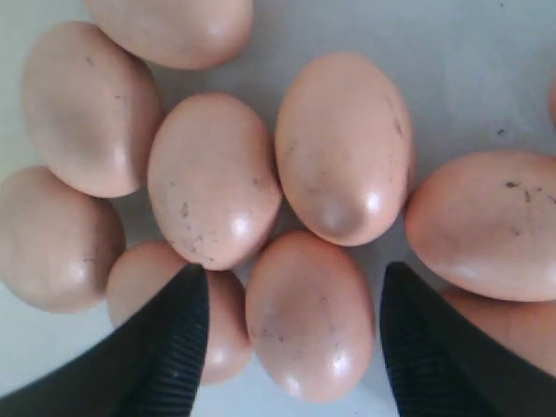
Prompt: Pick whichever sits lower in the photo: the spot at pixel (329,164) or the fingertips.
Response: The fingertips

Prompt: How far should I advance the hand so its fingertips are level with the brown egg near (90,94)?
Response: Approx. 3 centimeters

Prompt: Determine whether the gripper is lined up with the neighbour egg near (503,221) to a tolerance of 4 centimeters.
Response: Nope

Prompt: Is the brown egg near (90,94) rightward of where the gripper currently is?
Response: Nope

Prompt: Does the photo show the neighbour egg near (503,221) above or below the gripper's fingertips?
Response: Above

